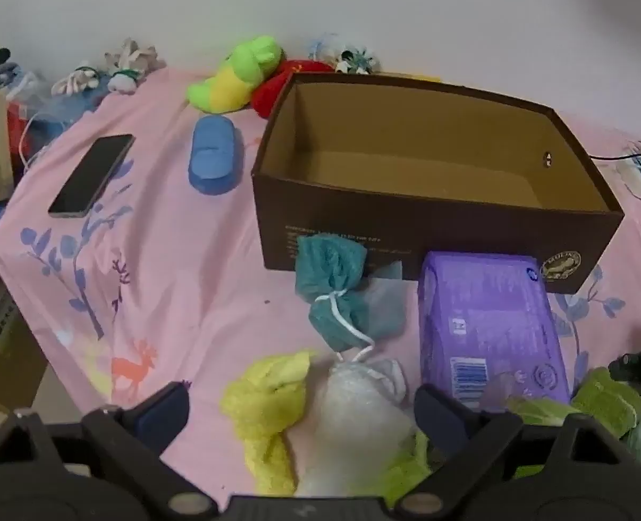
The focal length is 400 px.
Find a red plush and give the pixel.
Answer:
(273, 87)

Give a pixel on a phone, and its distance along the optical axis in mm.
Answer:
[91,174], 498 mm

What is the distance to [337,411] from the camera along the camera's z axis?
233 mm

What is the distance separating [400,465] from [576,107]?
2.503 feet

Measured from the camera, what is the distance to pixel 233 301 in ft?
1.139

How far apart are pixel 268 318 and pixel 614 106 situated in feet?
2.531

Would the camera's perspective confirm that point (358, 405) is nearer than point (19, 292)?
Yes

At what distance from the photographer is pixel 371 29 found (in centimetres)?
61.2

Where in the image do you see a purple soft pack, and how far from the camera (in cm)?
(486, 331), 25.7 cm

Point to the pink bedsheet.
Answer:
(168, 289)

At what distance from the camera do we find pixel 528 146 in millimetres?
450

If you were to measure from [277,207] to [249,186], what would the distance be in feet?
0.634

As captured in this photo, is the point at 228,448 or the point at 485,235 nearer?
the point at 228,448

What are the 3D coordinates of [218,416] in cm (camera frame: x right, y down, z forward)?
(-7.8, 11.7, 27.7)

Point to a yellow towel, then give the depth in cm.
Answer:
(267, 417), 24.1 cm

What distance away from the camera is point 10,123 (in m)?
0.513

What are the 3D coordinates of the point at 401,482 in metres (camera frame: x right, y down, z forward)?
(0.040, 0.105, 0.165)

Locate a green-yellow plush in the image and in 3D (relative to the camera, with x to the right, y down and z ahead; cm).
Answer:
(236, 76), at (-12.5, -28.4, 55.1)

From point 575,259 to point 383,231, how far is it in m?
0.187

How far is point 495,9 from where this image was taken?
1.735ft

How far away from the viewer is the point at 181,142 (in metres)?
0.530

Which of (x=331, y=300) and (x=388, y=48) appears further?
(x=388, y=48)

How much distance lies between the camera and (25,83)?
59.0cm
